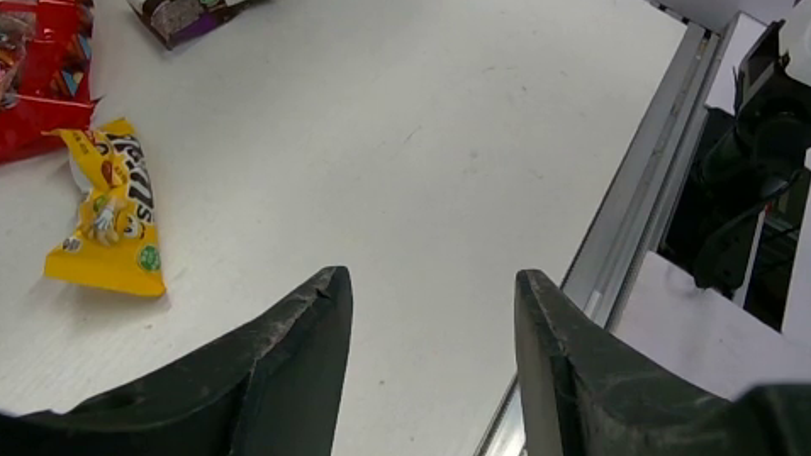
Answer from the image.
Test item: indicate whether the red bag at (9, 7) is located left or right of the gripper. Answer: left
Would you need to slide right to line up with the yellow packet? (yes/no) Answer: no
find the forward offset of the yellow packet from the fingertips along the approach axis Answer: 13.6 cm
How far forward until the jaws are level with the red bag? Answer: 28.8 cm
